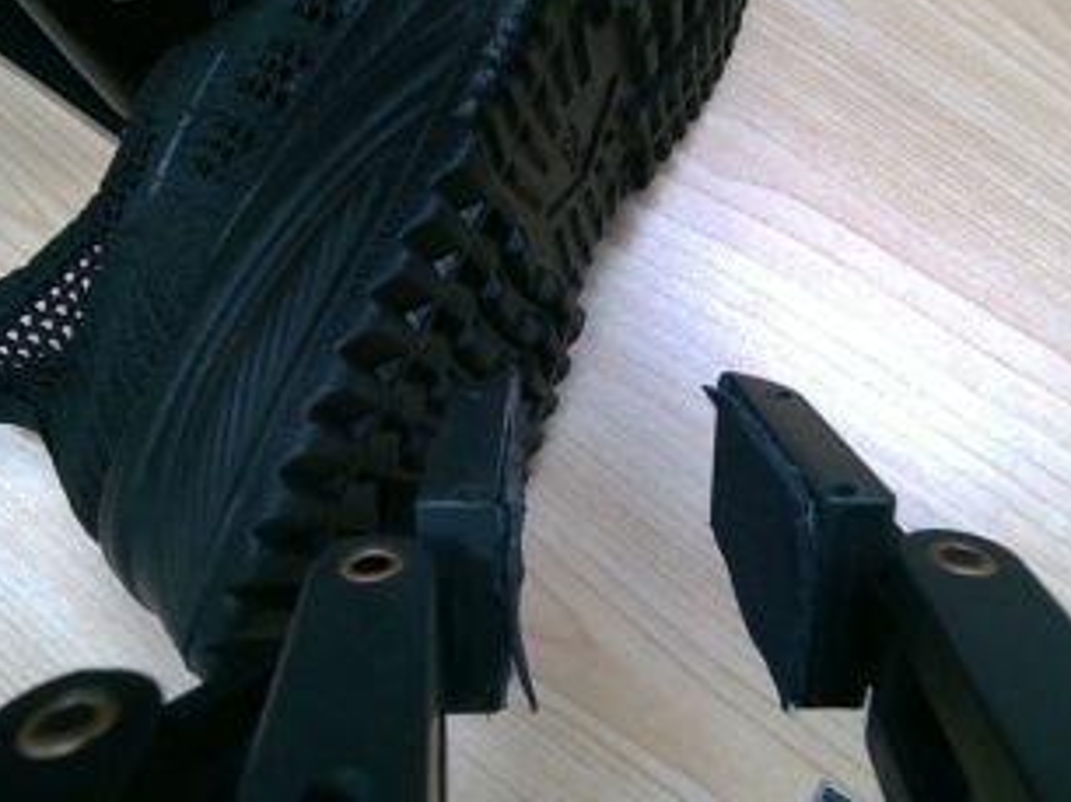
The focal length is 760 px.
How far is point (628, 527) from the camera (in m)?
0.185
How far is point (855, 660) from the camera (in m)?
0.075
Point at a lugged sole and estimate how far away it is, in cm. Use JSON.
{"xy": [575, 106], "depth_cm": 14.6}
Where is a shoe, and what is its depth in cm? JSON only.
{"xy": [393, 141], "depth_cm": 11.8}
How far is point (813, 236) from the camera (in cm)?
20.7
